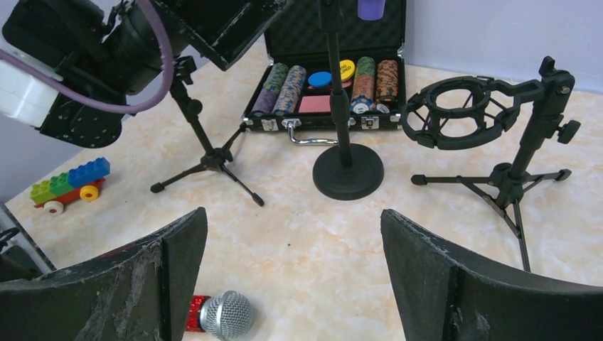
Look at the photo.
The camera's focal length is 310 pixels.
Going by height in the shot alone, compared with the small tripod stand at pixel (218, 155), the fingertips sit lower.
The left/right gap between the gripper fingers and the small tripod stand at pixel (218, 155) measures 13 cm to the left.
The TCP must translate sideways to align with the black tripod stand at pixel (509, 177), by 24 cm to the right.
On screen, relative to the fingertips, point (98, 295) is lower.
